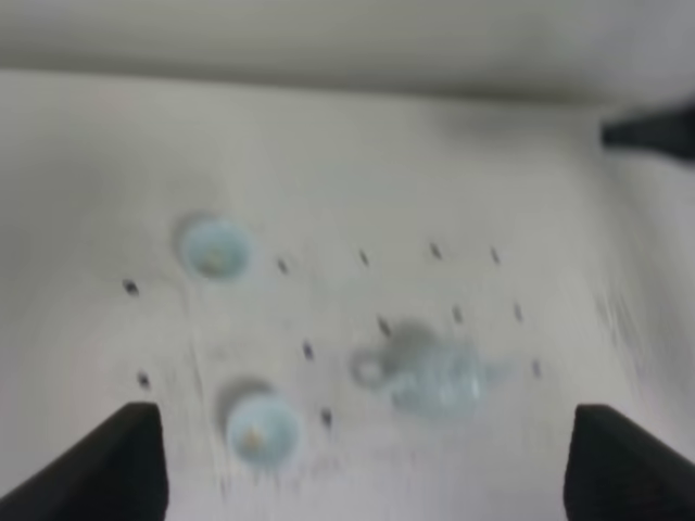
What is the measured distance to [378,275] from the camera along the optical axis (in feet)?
2.134

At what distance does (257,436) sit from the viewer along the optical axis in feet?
1.709

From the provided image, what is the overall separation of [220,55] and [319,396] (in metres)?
0.365

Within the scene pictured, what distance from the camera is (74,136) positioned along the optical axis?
56.6 cm

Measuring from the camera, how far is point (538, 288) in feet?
2.427

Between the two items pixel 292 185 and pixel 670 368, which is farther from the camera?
pixel 670 368

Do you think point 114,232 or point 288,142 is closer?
point 114,232

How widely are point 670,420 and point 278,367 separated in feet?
1.533

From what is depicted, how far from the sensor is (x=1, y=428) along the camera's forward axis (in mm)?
454

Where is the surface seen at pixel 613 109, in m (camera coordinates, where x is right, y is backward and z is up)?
(0.369, -0.944, 0.221)

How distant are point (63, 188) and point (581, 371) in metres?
0.545

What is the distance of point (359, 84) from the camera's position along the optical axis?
78.8cm

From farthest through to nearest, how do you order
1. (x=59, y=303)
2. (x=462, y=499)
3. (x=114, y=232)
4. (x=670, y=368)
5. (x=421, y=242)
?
(x=670, y=368), (x=421, y=242), (x=462, y=499), (x=114, y=232), (x=59, y=303)

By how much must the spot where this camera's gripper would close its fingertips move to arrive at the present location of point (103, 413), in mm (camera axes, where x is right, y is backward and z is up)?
(-187, -364, -79)

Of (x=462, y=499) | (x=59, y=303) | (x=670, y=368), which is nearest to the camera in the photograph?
(x=59, y=303)

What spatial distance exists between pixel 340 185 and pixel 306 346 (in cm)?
18.0

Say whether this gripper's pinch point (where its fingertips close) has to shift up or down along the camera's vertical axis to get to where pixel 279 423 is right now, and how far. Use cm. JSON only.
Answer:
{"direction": "down", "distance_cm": 9.5}

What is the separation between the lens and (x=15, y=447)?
17.85 inches

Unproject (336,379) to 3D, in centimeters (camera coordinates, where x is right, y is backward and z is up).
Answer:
(-1.6, -58.4, -10.2)

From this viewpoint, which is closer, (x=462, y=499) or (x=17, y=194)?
(x=17, y=194)

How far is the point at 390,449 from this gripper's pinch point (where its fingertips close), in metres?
0.476

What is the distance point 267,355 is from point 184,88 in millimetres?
272

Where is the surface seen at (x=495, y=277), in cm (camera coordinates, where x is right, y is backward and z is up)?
(15.5, -71.7, -1.4)

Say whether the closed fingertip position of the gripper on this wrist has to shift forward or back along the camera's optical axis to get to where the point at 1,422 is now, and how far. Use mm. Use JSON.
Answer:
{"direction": "forward", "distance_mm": 332}

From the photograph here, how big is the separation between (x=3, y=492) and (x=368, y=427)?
0.926 feet

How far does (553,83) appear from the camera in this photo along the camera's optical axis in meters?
0.891

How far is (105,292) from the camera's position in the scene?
1.719 ft
